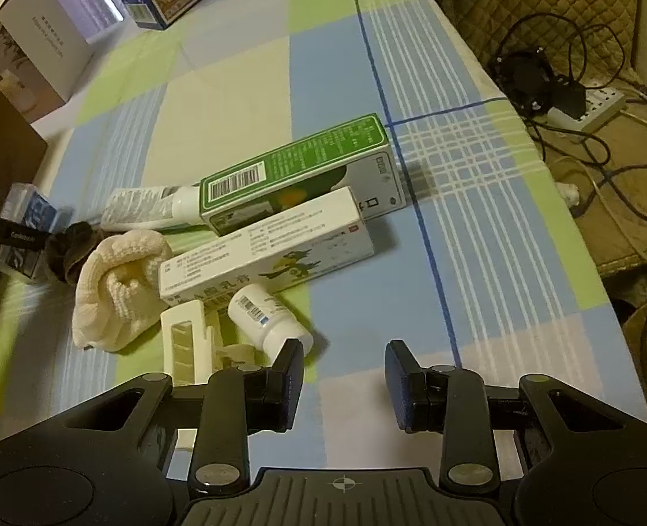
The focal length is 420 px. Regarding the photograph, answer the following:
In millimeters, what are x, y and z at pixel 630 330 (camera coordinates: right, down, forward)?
(425, 98, 486)

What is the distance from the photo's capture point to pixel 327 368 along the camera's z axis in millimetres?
234

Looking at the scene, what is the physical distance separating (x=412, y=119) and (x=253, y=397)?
0.261m

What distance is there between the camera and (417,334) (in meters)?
0.228

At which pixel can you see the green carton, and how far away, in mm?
(298, 177), 234 mm

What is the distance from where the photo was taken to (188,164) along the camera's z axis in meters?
0.352

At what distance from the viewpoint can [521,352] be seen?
0.673 feet

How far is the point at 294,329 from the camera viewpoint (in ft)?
0.743

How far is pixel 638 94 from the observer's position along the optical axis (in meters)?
0.595

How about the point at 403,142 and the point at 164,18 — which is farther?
the point at 164,18

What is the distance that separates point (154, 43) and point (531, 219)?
1.694 feet

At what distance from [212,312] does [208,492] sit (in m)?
0.207

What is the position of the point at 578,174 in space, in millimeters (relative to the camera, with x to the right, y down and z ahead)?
(394, -135, 576)

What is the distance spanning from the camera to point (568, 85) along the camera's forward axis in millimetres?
584

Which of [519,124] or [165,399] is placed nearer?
[165,399]

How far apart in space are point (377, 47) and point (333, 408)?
1.003 feet

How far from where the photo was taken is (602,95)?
1.952 feet

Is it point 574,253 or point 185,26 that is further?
point 185,26
